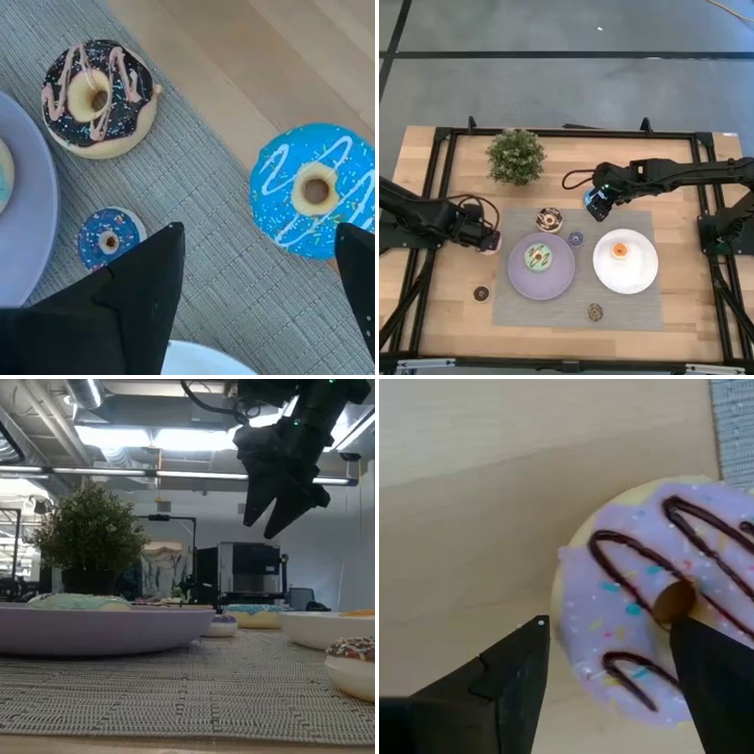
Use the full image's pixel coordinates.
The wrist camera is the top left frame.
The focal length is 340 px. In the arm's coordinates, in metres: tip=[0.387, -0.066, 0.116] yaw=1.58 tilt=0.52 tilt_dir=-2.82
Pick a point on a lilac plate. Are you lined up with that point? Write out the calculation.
Lilac plate: at (9, 259)
Where the gripper would land: (278, 240)
Error right in the picture ≈ -0.201 m
Error up in the picture ≈ -0.015 m
Picture right, in the arm's axes = (cos(yaw), sin(yaw)) = (cos(1.58), sin(1.58)) = (-0.009, 1.000)
Picture up, in the arm's axes = (-sin(yaw), cos(yaw)) = (-1.000, -0.009)
Move = error right * picture right + error up * picture up = -0.201 * (-0.009, 1.000) + (-0.015) * (-1.000, -0.009) = (0.017, -0.201) m
Goal = tip + move = (0.387, -0.066) + (0.017, -0.201) = (0.404, -0.267) m
Length of the move = sqrt(0.017^2 + (-0.201)^2) = 0.202 m
Lined up (within 0.02 m)? 0.202 >= 0.02, so no
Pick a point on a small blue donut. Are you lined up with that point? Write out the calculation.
Small blue donut: at (108, 239)
Where the gripper would land: (278, 240)
Error right in the picture ≈ -0.118 m
Error up in the picture ≈ 0.000 m
Picture right, in the arm's axes = (cos(yaw), sin(yaw)) = (cos(1.58), sin(1.58)) = (-0.009, 1.000)
Picture up, in the arm's axes = (-sin(yaw), cos(yaw)) = (-1.000, -0.009)
Move = error right * picture right + error up * picture up = -0.118 * (-0.009, 1.000) + 0.000 * (-1.000, -0.009) = (0.001, -0.118) m
Goal = tip + move = (0.387, -0.066) + (0.001, -0.118) = (0.388, -0.184) m
Length of the move = sqrt(0.001^2 + (-0.118)^2) = 0.118 m
Lined up (within 0.02 m)? 0.118 >= 0.02, so no
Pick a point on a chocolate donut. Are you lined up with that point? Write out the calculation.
Chocolate donut: at (98, 98)
Where the gripper would land: (278, 240)
Error right in the picture ≈ -0.131 m
Error up in the picture ≈ 0.104 m
Picture right, in the arm's axes = (cos(yaw), sin(yaw)) = (cos(1.58), sin(1.58)) = (-0.009, 1.000)
Picture up, in the arm's axes = (-sin(yaw), cos(yaw)) = (-1.000, -0.009)
Move = error right * picture right + error up * picture up = -0.131 * (-0.009, 1.000) + 0.104 * (-1.000, -0.009) = (-0.103, -0.132) m
Goal = tip + move = (0.387, -0.066) + (-0.103, -0.132) = (0.284, -0.198) m
Length of the move = sqrt((-0.103)^2 + (-0.132)^2) = 0.167 m
Lined up (within 0.02 m)? 0.167 >= 0.02, so no
